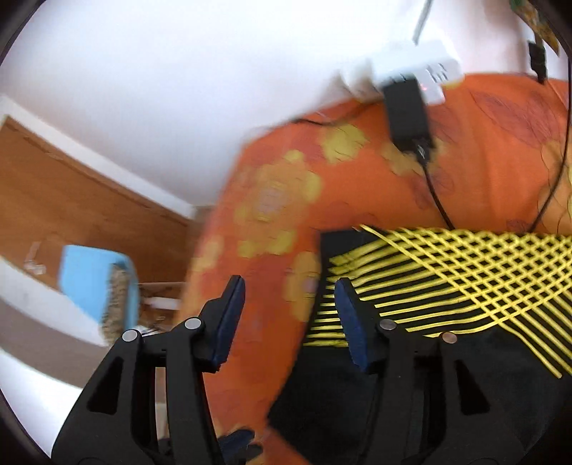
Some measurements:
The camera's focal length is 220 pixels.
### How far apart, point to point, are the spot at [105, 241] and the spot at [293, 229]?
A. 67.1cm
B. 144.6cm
B

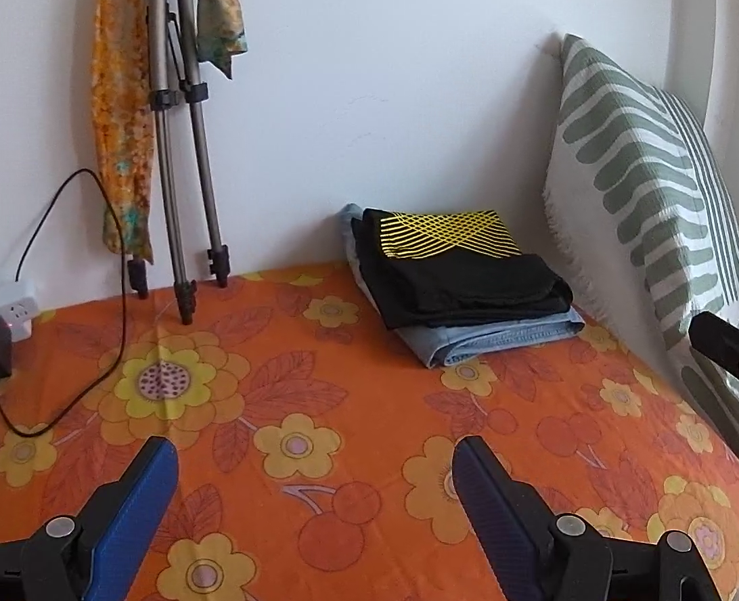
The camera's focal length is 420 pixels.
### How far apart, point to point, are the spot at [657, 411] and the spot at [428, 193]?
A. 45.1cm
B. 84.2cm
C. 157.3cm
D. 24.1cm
A

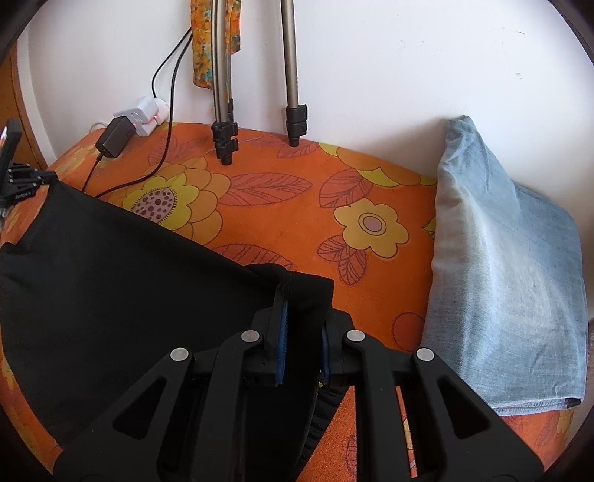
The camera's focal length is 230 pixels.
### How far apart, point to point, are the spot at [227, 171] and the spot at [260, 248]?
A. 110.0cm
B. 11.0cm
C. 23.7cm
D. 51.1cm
B

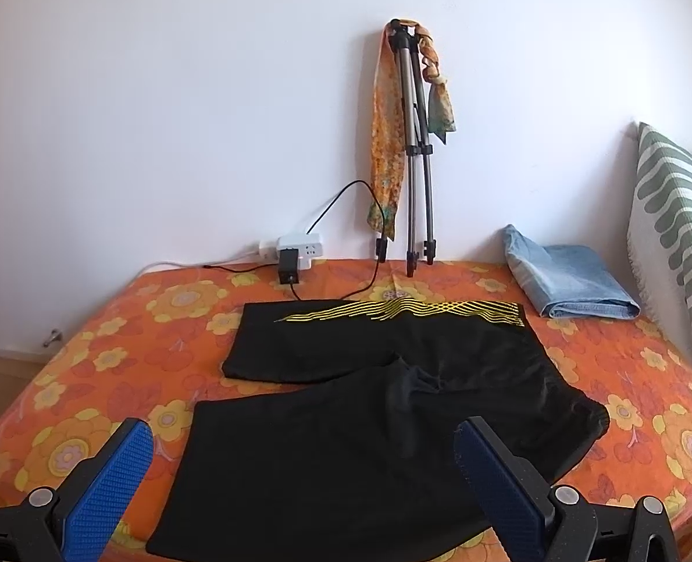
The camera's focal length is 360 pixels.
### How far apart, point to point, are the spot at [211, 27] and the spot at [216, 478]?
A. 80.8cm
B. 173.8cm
A

